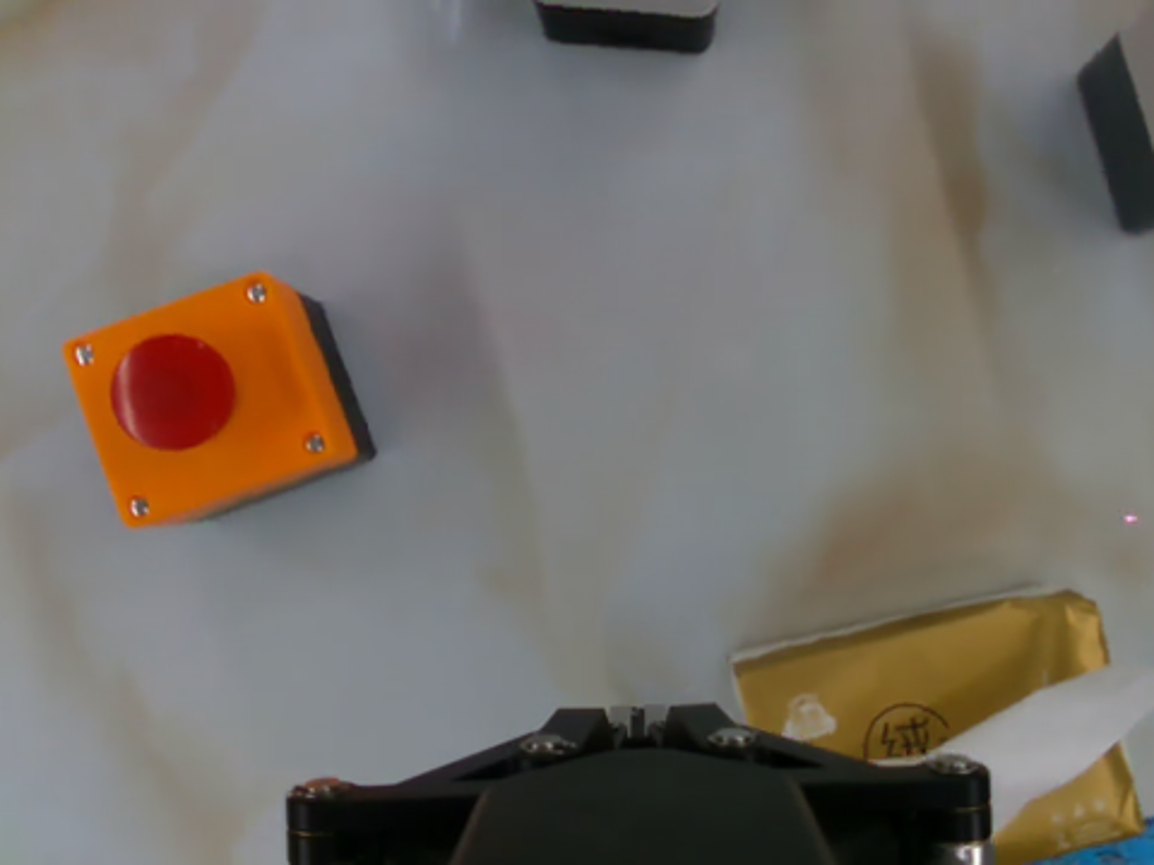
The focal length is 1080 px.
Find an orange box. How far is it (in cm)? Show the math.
Pixel: (217, 400)
Edge pixels: (182, 298), (252, 498)
Span in the image = √((252 - 182)² + (498 - 298)²) = 212 px
Actual span ≈ 7.5 cm
Depth = focal length · actual span / span in the image = 1080 · 7.5 / 212 = 38.2 cm
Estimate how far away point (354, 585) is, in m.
0.448
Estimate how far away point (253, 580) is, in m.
0.448
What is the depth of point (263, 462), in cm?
38.6
